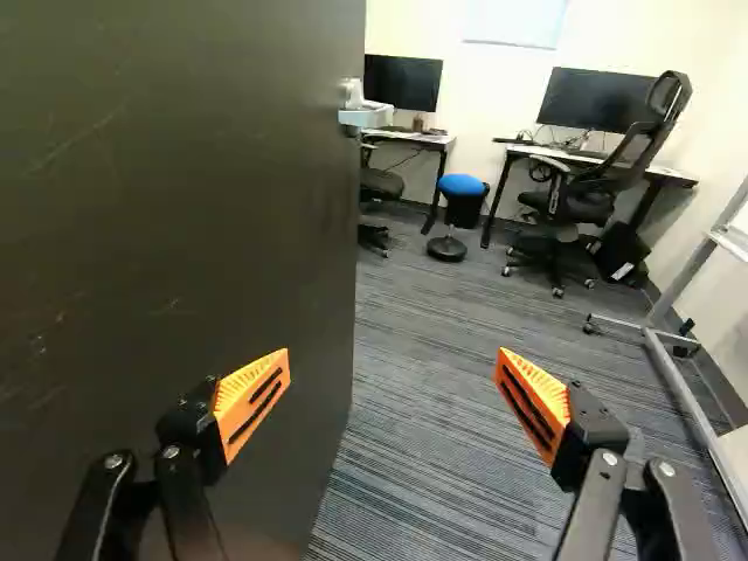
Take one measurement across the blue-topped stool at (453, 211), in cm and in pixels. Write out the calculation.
Actual size ≈ 62.6 cm
Edges: (437, 259), (467, 174)
Size in the image = √((467 − 437)² + (259 − 174)²) = 90 px
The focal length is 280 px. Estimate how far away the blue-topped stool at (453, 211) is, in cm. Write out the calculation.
Distance = focal length × actual size / size in the image = 280 × 62.6 / 90 = 194.8 cm
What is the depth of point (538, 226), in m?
1.993
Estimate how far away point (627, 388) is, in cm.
128.0
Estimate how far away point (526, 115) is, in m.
2.314
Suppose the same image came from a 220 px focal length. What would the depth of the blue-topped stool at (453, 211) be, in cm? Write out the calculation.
Distance = focal length × actual size / size in the image = 220 × 62.6 / 90 = 153.0 cm
